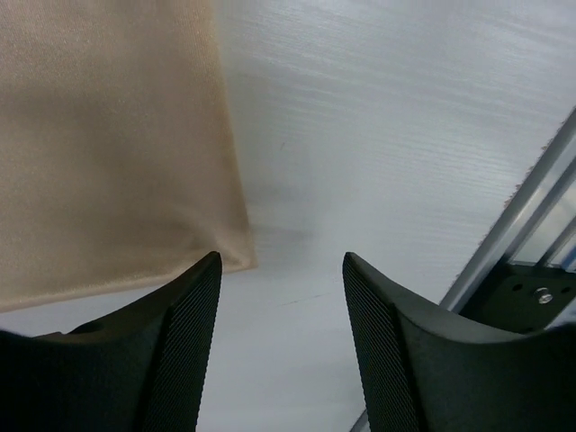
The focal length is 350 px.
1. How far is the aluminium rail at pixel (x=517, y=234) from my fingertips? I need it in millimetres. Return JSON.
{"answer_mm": 144}
